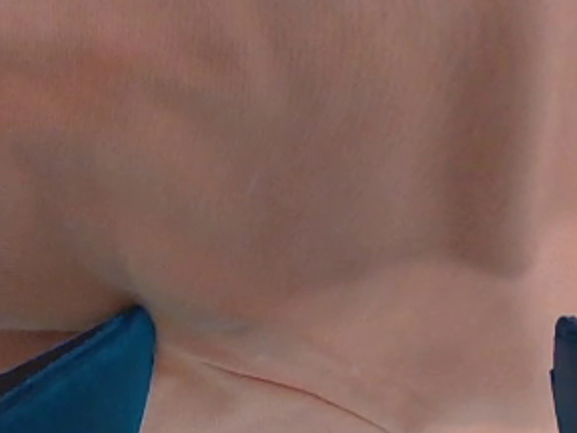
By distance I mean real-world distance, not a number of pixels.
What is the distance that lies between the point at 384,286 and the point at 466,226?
2.2 centimetres

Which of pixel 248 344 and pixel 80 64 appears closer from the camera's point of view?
pixel 80 64

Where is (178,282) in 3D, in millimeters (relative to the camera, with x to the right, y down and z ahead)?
(-21, 13, 152)

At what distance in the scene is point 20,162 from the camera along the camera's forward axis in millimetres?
133

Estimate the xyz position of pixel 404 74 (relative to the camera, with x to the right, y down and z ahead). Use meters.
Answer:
(0.021, -0.026, 0.144)

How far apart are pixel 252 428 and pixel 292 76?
8.2cm

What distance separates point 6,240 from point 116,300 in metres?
0.02

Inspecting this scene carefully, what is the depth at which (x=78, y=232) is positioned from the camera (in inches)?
5.59

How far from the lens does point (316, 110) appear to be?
14.2cm

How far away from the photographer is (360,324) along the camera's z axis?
0.17 meters

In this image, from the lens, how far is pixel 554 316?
7.31 inches

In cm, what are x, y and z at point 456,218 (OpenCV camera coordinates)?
(3.6, 0.0, 16.3)

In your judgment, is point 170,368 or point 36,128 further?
point 170,368

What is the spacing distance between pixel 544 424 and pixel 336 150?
0.11m

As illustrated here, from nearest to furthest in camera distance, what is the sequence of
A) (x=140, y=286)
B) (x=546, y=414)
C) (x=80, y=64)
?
(x=80, y=64), (x=140, y=286), (x=546, y=414)

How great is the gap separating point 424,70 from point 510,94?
0.02 metres

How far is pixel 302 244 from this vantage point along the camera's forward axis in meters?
0.16

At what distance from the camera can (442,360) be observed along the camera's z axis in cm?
18.2

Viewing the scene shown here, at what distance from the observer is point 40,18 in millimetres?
123

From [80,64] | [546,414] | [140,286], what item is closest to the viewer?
[80,64]

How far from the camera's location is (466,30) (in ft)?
0.47
